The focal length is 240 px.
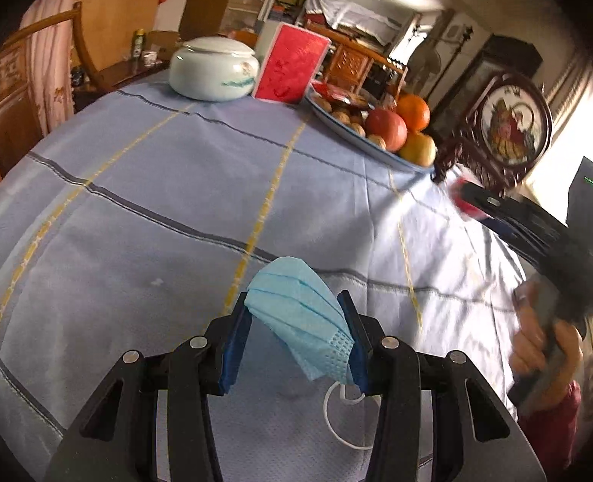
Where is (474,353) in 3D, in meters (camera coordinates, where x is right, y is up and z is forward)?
(0.197, -0.125, 0.181)

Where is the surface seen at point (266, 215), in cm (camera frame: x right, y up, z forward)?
(-2.4, 2.0, 18.7)

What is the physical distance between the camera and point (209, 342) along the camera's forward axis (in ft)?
0.236

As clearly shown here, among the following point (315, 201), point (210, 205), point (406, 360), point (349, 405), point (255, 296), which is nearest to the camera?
point (406, 360)

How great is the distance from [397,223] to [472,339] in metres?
0.168

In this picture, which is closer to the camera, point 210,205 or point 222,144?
point 210,205

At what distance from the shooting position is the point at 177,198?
16.3 cm

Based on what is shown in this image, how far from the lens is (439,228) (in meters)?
0.298

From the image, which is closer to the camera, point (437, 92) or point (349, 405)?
point (349, 405)

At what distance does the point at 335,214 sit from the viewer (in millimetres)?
221

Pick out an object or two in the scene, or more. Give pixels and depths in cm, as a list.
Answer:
- crumpled light-blue face mask (300,315): 8.3 cm
- white lidded jar (215,69): 23.2 cm
- blue tablecloth (142,208): 14.5 cm

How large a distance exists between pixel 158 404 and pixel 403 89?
3.258 metres

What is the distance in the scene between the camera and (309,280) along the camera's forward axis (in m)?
0.096

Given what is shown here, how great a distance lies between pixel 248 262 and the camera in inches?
6.14

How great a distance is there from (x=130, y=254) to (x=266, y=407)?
0.123 metres

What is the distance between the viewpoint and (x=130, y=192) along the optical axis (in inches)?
5.84

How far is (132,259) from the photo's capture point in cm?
12.2

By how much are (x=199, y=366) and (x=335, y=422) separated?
9.9 centimetres
